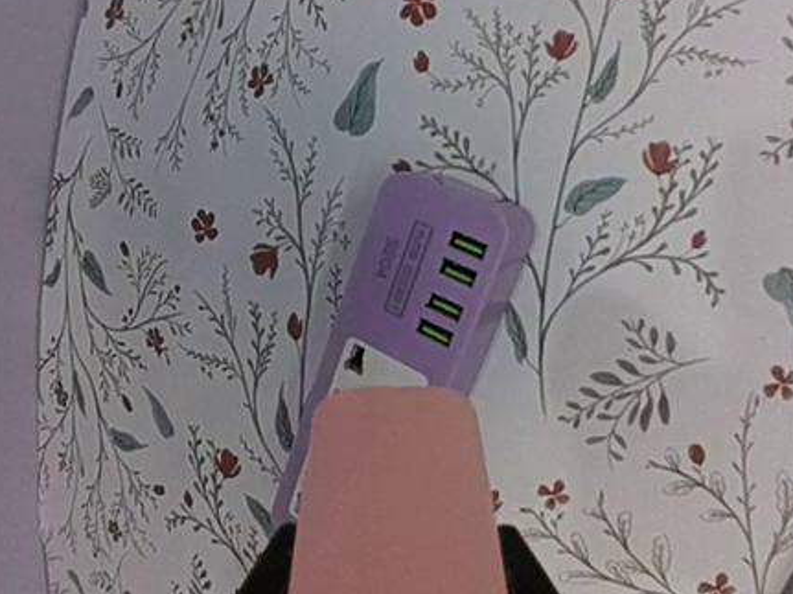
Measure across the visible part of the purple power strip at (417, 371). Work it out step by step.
Real size ≈ 5.3 cm
Edge pixels: (329, 340), (469, 390)
Size in pixels = sqrt((469 - 329)^2 + (390 - 340)^2) = 149 px
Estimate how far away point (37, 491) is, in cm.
37.7
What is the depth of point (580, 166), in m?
0.211
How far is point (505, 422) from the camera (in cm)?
22.6
